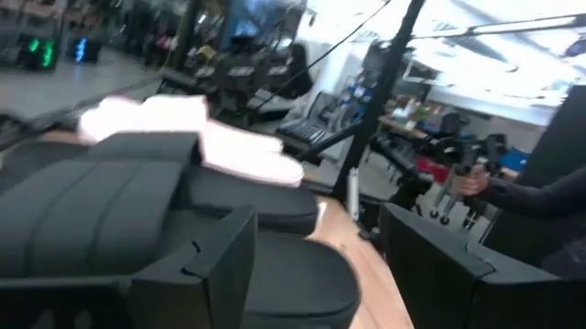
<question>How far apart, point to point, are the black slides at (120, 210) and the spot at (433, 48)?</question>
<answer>5.2 m</answer>
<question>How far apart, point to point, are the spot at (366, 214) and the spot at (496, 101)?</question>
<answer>4.4 m</answer>
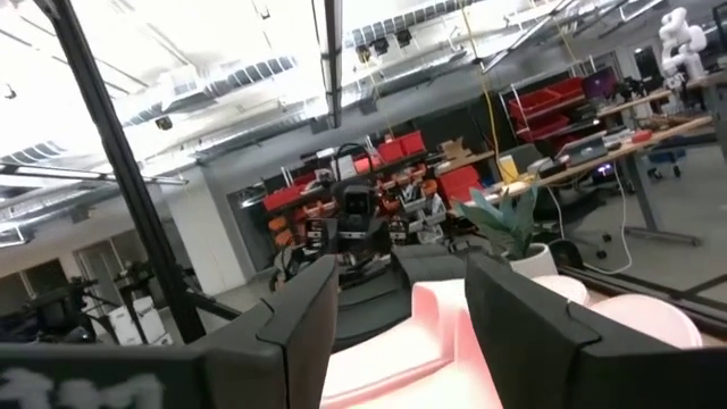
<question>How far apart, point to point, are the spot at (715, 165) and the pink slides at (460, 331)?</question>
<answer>4.9 m</answer>
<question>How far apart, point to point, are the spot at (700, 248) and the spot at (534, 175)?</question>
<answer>1.1 m</answer>
